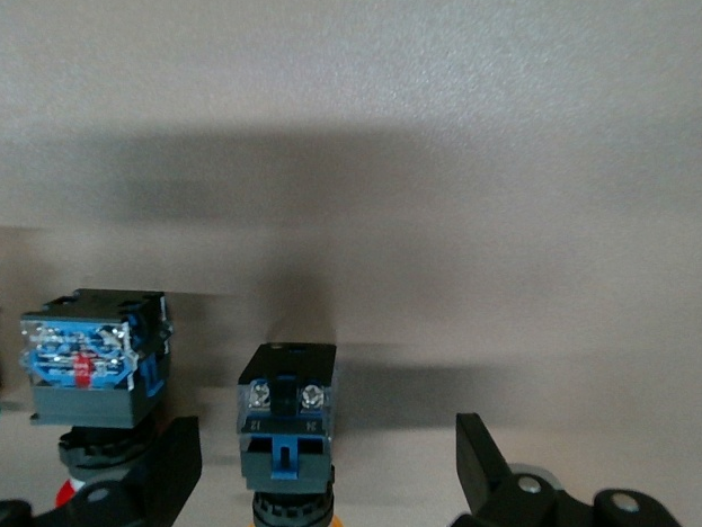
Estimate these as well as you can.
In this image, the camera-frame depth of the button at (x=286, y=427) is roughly 14 cm.
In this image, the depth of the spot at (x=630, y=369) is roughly 16 cm.
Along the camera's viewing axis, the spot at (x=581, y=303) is 16 cm out.
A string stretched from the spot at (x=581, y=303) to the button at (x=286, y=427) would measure 11 cm.
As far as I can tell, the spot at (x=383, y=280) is 15 cm from the camera.
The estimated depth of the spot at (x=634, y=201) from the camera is 14 cm.
